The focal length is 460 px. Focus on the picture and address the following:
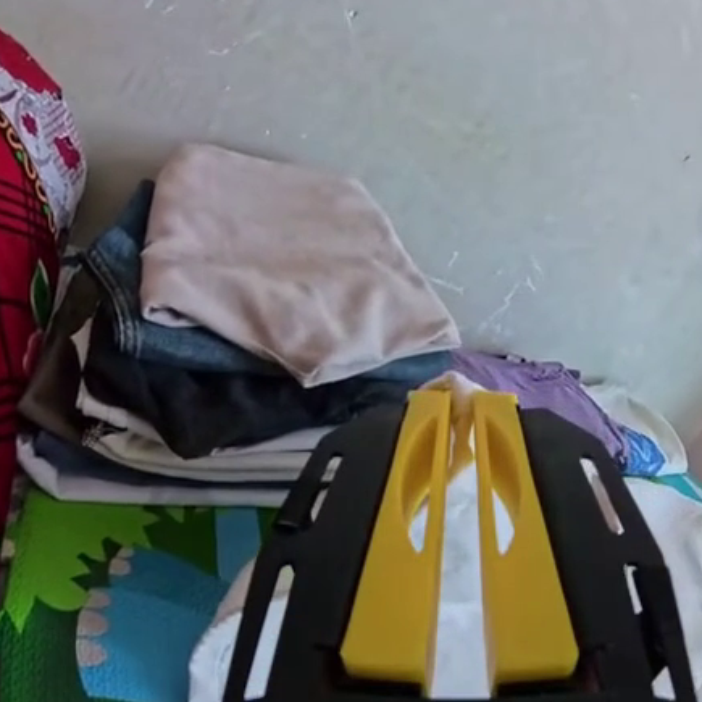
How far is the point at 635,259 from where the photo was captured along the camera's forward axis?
0.917 m

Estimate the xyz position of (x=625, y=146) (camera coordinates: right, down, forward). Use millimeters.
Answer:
(513, -420, 736)

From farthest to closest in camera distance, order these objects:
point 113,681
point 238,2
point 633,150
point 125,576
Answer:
point 633,150
point 238,2
point 125,576
point 113,681

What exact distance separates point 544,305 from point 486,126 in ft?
1.398

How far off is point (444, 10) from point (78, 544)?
0.732 metres

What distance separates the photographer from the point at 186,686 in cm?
21.7

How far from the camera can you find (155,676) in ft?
0.704

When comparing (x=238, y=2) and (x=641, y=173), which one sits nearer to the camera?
(x=238, y=2)

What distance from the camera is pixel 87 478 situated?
1.004ft

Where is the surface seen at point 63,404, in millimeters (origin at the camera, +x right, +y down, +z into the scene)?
(-199, 32, 287)

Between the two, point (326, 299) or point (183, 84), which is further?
point (183, 84)

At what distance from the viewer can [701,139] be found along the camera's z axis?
747 millimetres

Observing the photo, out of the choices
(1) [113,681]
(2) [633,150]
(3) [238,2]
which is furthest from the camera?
(2) [633,150]

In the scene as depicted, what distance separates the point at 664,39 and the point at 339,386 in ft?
2.882

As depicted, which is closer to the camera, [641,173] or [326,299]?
[326,299]

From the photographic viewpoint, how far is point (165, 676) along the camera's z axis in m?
0.217

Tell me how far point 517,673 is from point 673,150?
1073 millimetres

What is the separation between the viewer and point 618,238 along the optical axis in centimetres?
86.8

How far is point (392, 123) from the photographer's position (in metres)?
0.639

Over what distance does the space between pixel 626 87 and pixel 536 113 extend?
20.8cm

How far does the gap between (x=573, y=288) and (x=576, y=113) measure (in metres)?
0.388

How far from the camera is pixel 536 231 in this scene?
0.816 meters

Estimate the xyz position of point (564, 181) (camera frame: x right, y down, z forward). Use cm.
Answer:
(38.4, -32.8, 76.0)
